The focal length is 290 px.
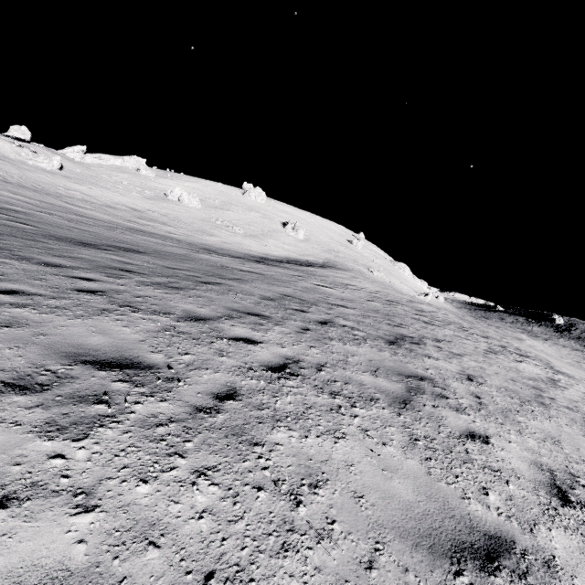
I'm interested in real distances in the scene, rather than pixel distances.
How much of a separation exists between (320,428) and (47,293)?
16.7ft

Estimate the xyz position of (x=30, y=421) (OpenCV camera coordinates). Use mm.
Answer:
(-2139, 1056, 2389)

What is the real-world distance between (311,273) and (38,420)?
2344cm

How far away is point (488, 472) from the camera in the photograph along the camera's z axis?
3.72 meters

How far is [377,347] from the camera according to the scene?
7.85m

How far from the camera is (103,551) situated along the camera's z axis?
1.70m

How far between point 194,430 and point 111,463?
2.44ft

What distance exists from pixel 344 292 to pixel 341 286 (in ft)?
8.91

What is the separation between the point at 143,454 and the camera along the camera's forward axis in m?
2.41

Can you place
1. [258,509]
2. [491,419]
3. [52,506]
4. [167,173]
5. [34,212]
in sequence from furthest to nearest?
[167,173]
[34,212]
[491,419]
[258,509]
[52,506]

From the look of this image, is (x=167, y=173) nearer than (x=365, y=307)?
No

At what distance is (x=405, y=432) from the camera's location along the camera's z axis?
4.01m

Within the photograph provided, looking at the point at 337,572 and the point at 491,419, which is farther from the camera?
the point at 491,419

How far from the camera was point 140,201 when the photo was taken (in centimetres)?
4897

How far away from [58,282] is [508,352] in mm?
19501

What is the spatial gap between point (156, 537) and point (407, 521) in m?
2.06

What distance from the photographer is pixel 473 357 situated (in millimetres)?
10719

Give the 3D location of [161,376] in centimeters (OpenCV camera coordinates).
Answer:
(-161, 102, 358)

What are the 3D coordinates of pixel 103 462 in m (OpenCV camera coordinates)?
(-1.44, 1.30, 2.24)

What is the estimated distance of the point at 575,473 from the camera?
15.0 ft

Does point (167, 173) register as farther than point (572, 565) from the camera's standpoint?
Yes

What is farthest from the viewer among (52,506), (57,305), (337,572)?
(57,305)

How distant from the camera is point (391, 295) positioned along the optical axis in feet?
79.3
